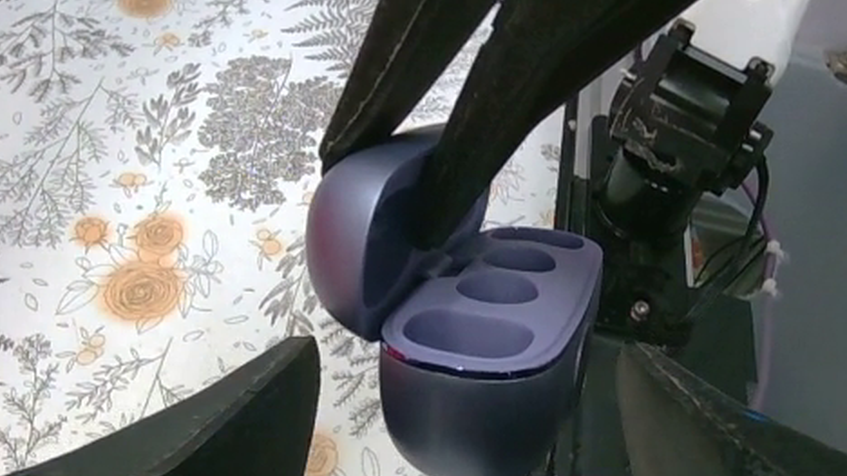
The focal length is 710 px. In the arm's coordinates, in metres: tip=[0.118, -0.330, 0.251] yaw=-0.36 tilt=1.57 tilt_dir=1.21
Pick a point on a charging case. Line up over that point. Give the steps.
Charging case: pixel (480, 417)
Where the gripper would land: (467, 356)
Offset right in the picture ~ -0.005 m
Offset up in the picture ~ -0.036 m
Picture right, in the arm's axes = (cos(yaw), sin(yaw)) = (cos(-0.36), sin(-0.36)) = (0.936, -0.352)
Picture up, in the arm's axes = (-sin(yaw), cos(yaw)) = (0.352, 0.936)
Move = offset right * picture right + offset up * picture up = -0.005 * (0.936, -0.352) + (-0.036) * (0.352, 0.936) = (-0.017, -0.032) m
New position = tip + move = (0.118, -0.330) + (-0.017, -0.032) = (0.101, -0.362) m
Length of the move = sqrt((-0.017)**2 + (-0.032)**2) = 0.036 m
Already lined up (within 0.02 m)? 0.036 >= 0.02, so no
